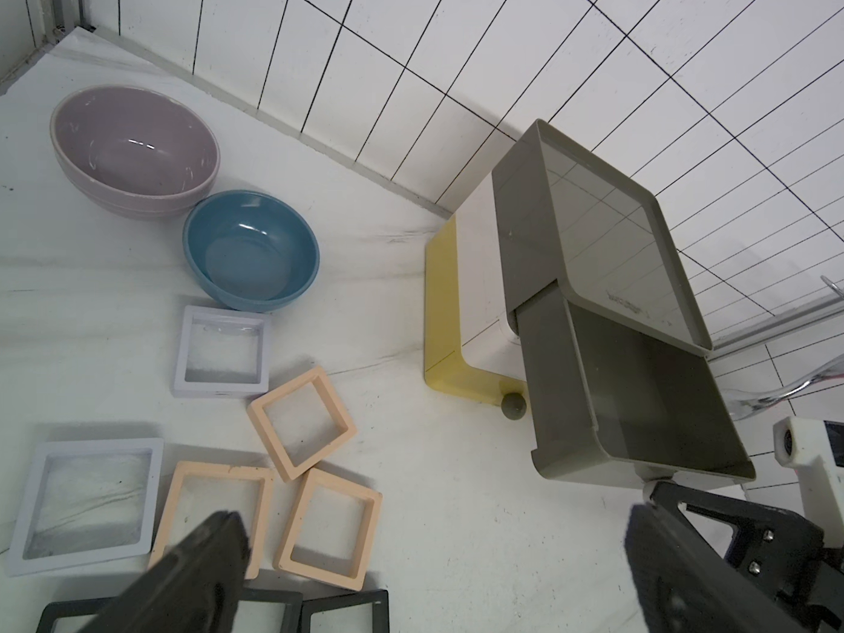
Query: does the gripper need to shift right to line up with the blue bowl at <249, 242>
Reply YES or NO.
Result: NO
Query: does the gripper need to shift right to line up with the lilac bowl at <136, 149>
Reply YES or NO.
Result: NO
Query: The blue bowl at <249, 242> is how far from the camera?
Result: 0.41 metres
Query: Up or down relative to the camera picture to get the arm pointing at the lilac bowl at <136, 149>?
Result: up
Query: would 0.8 metres of forward travel leave the gripper short of the lilac bowl at <136, 149>
Reply YES or NO.
Result: NO
